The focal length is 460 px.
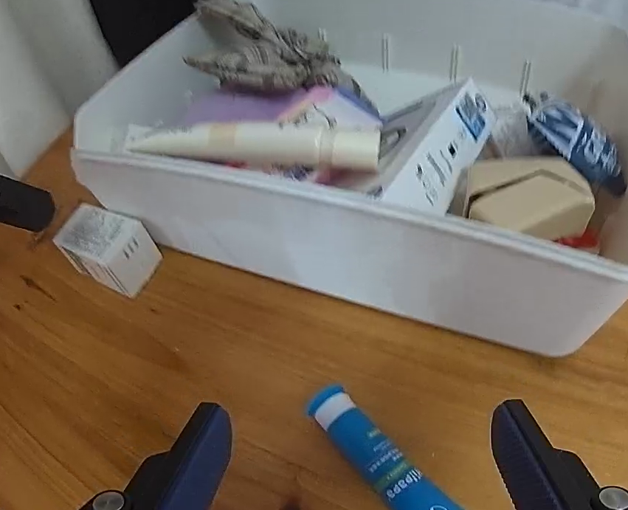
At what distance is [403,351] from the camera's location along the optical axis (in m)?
0.222

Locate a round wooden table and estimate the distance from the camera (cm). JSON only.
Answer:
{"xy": [62, 395], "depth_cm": 24.6}

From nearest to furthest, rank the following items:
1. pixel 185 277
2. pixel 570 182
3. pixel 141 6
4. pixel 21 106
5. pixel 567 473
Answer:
pixel 567 473, pixel 570 182, pixel 185 277, pixel 21 106, pixel 141 6

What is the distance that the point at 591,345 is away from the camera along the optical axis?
0.201 meters

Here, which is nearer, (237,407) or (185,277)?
(237,407)

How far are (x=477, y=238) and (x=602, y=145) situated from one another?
0.121 metres

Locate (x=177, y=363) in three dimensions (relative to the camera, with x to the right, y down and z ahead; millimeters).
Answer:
(-78, 60, 243)

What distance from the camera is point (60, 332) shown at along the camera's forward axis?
0.911 feet

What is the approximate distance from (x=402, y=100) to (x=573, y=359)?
0.242 metres

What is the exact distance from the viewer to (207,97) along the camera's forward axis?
310 millimetres

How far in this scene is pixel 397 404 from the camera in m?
0.205

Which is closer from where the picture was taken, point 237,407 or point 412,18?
point 237,407

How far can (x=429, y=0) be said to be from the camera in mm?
324

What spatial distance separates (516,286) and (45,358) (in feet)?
0.953

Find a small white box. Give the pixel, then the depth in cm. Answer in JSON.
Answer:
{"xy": [106, 249], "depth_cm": 25.8}

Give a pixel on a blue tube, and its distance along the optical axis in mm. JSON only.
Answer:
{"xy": [398, 483], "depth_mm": 171}

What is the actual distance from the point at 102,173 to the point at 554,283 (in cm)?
23.9

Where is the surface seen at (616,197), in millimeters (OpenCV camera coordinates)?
(159, -33, 201)

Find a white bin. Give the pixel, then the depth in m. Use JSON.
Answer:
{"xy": [357, 240], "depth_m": 0.192}

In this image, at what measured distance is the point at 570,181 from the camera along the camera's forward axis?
19.4 cm

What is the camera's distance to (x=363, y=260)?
0.202 m
